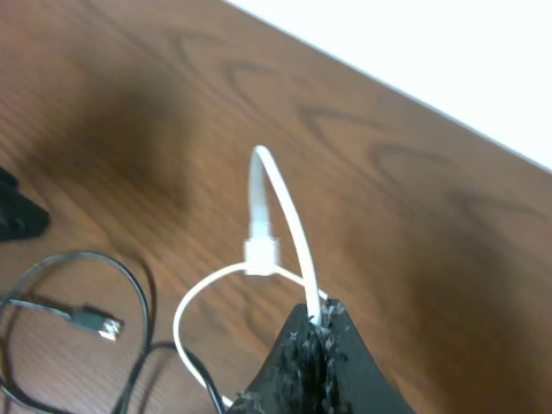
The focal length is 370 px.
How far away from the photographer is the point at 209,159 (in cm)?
39.4

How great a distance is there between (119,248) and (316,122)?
9.55 inches

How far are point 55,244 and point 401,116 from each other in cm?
38.2

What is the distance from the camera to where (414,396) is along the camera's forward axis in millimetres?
299

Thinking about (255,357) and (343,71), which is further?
(343,71)

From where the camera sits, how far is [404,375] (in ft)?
1.003

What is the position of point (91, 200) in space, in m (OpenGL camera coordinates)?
(-0.173, 0.006, -0.367)

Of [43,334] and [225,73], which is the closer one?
[43,334]

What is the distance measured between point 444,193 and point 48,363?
39.1 cm

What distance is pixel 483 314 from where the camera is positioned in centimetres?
33.1

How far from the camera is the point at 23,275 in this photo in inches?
13.10

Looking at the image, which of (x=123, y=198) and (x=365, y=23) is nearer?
(x=123, y=198)

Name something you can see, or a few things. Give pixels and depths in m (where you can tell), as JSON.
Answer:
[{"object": "white cable", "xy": [298, 230]}, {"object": "black plug", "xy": [99, 322], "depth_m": 0.315}]

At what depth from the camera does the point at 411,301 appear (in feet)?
1.097

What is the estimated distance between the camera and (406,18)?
38.4cm

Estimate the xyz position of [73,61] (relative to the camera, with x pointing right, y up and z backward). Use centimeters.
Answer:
(-23.1, 16.7, -44.5)

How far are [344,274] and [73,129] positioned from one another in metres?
0.314

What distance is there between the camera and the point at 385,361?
12.22 inches
